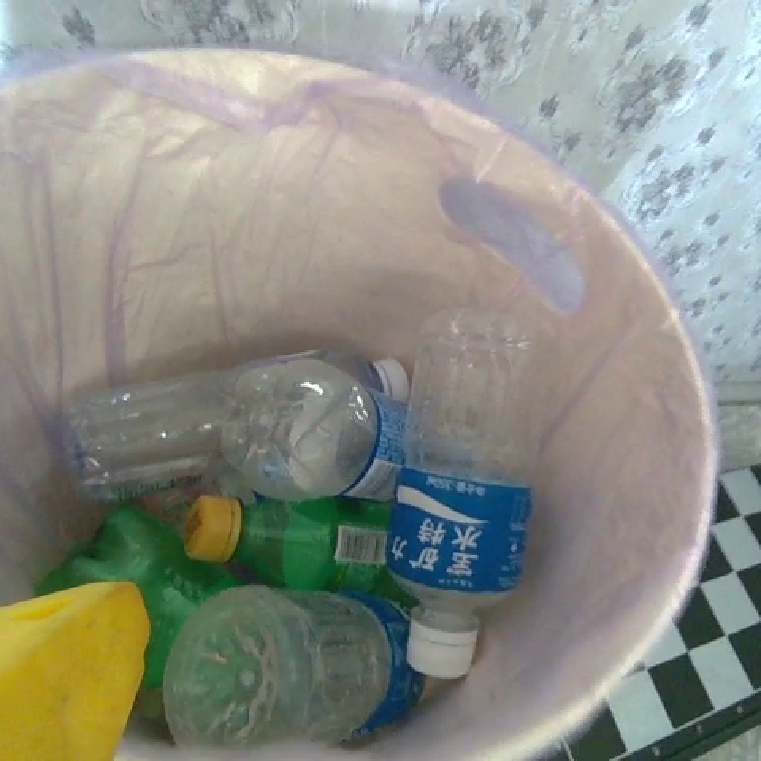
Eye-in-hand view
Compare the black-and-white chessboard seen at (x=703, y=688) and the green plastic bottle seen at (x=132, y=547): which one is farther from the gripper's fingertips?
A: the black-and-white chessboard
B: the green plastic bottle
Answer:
A
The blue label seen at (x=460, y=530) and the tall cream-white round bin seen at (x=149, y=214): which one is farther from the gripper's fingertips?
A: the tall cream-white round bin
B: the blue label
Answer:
A
